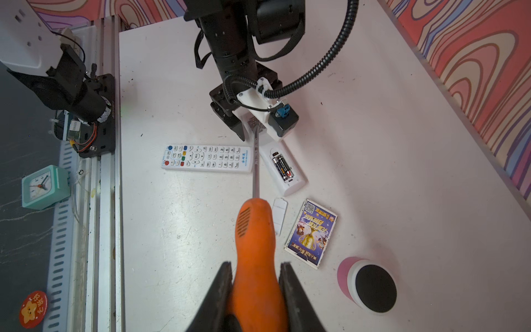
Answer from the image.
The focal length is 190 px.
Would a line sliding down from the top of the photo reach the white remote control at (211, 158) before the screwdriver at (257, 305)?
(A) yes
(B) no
A
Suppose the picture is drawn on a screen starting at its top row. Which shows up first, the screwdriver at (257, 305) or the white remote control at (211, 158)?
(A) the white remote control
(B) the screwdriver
A
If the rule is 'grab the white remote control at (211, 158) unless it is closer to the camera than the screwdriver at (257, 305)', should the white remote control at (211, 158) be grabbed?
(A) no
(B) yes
B
